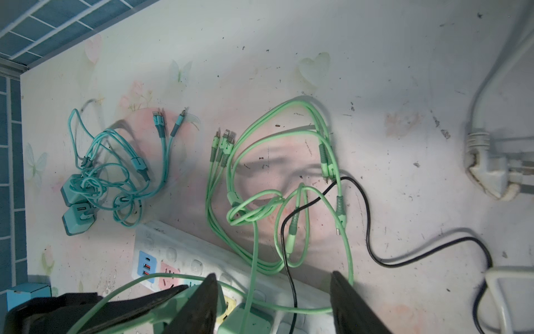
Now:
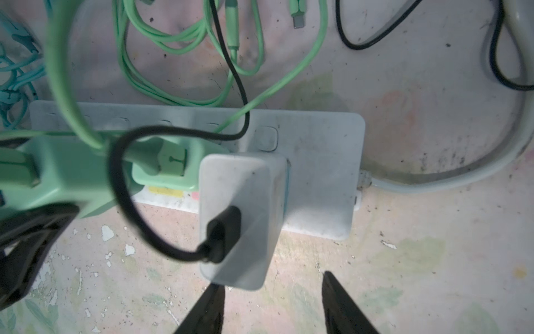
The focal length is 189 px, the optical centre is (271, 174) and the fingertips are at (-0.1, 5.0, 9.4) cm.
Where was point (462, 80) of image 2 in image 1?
[457, 318]
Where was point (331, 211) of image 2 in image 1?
out of view
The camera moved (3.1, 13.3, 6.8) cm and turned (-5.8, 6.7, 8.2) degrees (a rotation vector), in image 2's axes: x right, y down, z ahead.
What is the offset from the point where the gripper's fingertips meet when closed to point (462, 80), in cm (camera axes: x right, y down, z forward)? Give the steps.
In image 1: (457, 318)
Lens distortion: small, but non-square pixels can throw off triangulation
Depth by eye ≈ 12.2 cm
Right of the camera ≈ 12.4 cm
Down from the camera ≈ -5.8 cm
Offset = (right, down, depth) - fingertips = (12.4, -5.8, 12.2) - (-0.1, 5.0, 9.4) = (12.5, -10.8, 2.8) cm
Between the fingers? no
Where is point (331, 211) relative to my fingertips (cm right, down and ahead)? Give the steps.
In image 1: out of view, so can't triangulate
Depth by eye ≈ 11.9 cm
Right of the camera = (x - centre x) · depth / focal length = (331 - 271) · 11.9 / 189 = 3.8 cm
Down from the camera = (y - centre y) · depth / focal length = (211 - 174) · 11.9 / 189 = 2.3 cm
Offset = (right, down, depth) - fingertips = (3.8, 2.3, 11.9) - (-0.1, 5.0, 9.4) = (3.9, -2.7, 2.5) cm
Between the fingers? no
